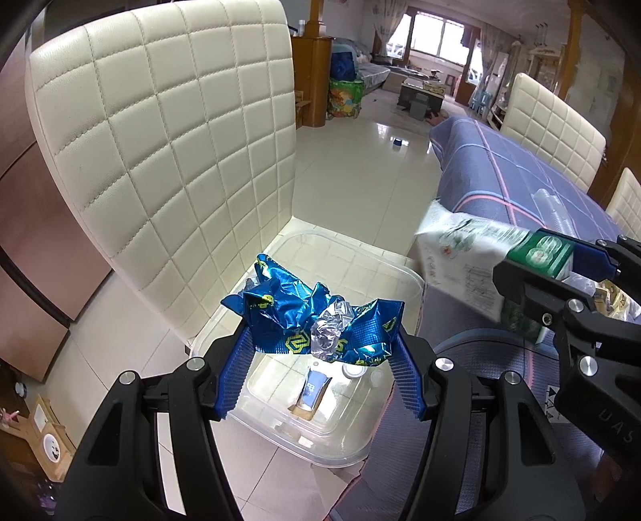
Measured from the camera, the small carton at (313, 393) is 33 centimetres away.
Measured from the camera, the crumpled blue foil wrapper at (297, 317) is 10 centimetres away.
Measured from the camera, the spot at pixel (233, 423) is 66 centimetres away.
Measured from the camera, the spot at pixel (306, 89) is 177 centimetres away.
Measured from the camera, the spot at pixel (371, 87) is 297 centimetres away.
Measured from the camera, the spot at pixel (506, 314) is 11 centimetres away.
